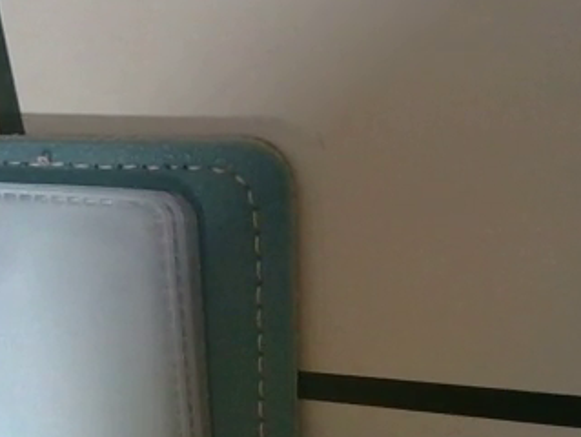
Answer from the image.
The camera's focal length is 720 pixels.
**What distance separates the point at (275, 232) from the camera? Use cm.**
About 7.8 centimeters

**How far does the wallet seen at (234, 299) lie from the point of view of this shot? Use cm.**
About 8.0 centimeters

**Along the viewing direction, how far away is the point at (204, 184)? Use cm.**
About 7.7 centimeters

